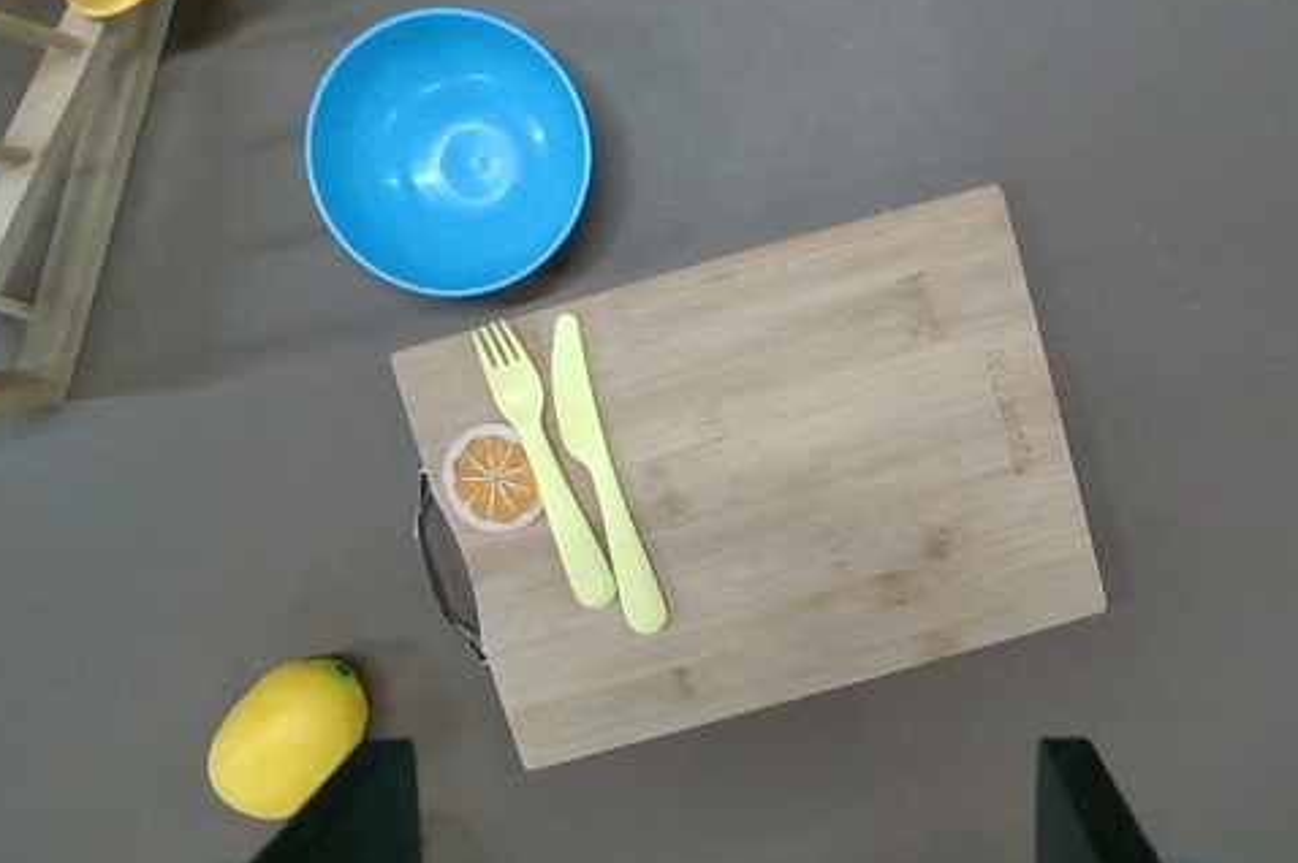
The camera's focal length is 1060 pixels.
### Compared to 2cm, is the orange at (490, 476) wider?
Yes.

